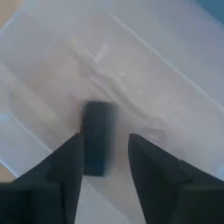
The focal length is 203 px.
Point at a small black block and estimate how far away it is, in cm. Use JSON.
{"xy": [96, 134], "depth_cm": 14.5}
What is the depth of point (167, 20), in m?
0.160
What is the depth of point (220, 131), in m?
0.156
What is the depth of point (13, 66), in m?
0.169
